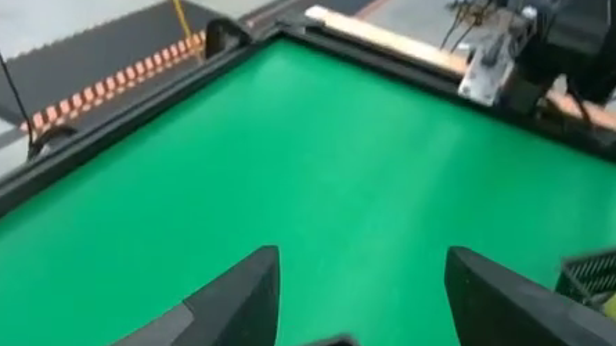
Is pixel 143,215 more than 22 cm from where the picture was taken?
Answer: Yes.
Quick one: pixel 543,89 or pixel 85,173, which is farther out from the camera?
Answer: Pixel 543,89.
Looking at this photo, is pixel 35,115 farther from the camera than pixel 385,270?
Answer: Yes.
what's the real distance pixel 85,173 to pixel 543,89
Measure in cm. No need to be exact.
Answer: 56 cm.
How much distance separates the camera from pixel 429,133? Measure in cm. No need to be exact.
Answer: 56 cm.
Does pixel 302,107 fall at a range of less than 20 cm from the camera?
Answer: No.
